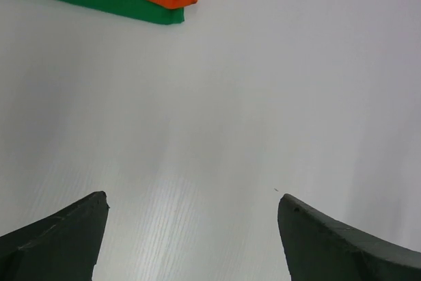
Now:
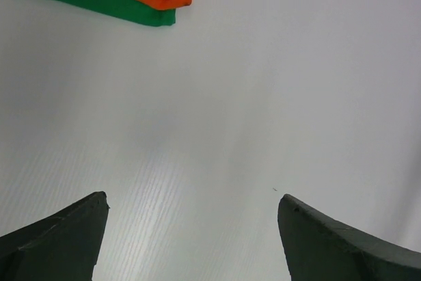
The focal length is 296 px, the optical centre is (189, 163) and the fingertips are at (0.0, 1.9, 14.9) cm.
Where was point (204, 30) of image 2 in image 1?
[209, 26]
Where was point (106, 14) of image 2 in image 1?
[119, 15]
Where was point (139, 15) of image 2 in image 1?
[150, 14]
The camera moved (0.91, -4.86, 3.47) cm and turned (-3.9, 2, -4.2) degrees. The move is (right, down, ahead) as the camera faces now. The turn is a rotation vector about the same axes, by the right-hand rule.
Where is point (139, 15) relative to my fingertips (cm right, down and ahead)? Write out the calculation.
Match in image 1: (150, 14)
Lens distortion: small
With the camera's turn undone = (150, 14) rotated by (3.9, -2, 4.2) degrees = (150, -16)
Shift in y = -16 - 15 = -31 px
Pixels from centre = -16 - 163 = -179 px
Depth = (focal length · move down - pixels from centre · move ahead) / shift = (296 · (-4.86) - (-179) · 3.47) / (-31) = (-1438.56 - (-621.13)) / (-31) = -817.43 / (-31) = 26.4 cm
Right of the camera = (x - centre x) · depth / focal length = (139 - 189) · 26.4 / 296 = -4.5 cm
Down from the camera = (y - centre y) · depth / focal length = (15 - 163) · 26.4 / 296 = -13.2 cm
Offset = (right, down, depth) - fingertips = (-4.5, -13.2, 26.4) - (0.0, 1.9, 14.9) = (-4.5, -15.1, 11.5) cm
Between the fingers? no
